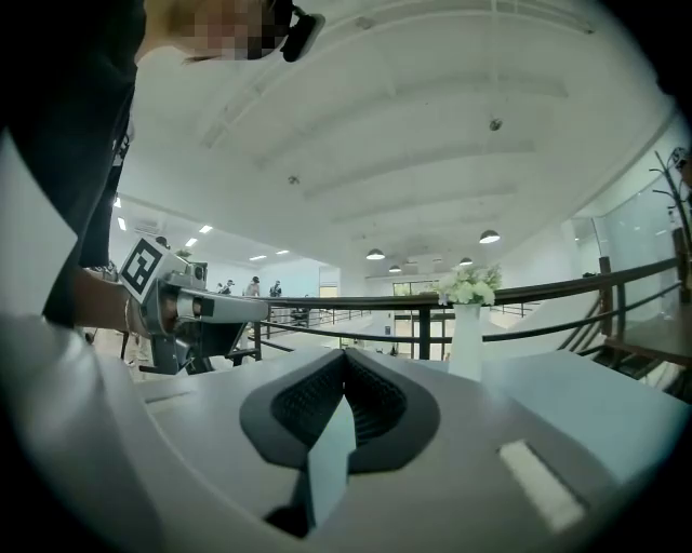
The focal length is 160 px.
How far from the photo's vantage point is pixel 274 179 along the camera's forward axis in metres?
3.153

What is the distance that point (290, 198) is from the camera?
3.677 m

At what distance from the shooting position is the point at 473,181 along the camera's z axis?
9.740ft

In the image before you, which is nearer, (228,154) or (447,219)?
(228,154)

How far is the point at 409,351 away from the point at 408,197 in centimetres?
652.8

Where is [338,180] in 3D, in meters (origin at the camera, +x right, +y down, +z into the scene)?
(-0.197, -1.991, 3.403)

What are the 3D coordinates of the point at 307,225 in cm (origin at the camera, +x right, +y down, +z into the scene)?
(-113.0, -125.9, 446.0)

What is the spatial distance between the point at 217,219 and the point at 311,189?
2.174 meters

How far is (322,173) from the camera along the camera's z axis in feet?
10.339

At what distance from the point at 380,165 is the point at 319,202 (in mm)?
1854

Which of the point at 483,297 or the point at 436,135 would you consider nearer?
the point at 483,297

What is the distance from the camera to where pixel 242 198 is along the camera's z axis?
8.943 ft

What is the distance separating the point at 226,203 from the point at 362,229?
390.3cm

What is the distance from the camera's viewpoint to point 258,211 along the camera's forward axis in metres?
3.133

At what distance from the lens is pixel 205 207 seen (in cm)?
217.0

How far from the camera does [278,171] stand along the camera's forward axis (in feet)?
9.586

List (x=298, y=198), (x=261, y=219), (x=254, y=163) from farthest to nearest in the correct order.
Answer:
(x=298, y=198) → (x=261, y=219) → (x=254, y=163)

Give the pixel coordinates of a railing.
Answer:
(423, 323)
